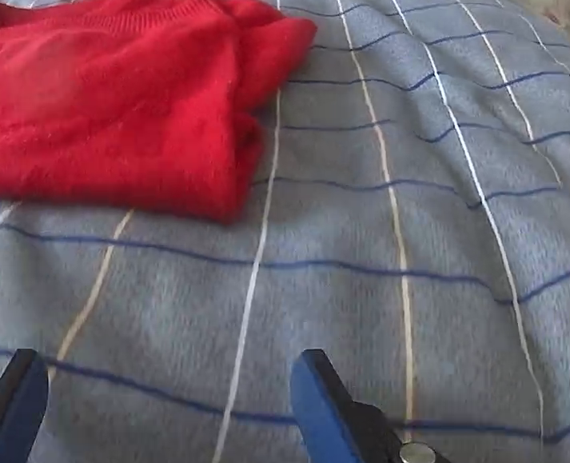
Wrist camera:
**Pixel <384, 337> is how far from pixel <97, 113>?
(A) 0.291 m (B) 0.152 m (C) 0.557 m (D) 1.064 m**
B

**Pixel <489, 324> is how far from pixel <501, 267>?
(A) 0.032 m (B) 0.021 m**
A

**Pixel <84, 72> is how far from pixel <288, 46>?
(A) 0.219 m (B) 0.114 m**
B

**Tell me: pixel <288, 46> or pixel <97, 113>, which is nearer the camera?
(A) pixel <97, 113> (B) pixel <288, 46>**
A

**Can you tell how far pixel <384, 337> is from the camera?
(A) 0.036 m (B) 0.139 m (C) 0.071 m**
B

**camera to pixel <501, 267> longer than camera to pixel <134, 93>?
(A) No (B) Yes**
A

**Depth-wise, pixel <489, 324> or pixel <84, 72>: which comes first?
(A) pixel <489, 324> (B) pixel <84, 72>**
A

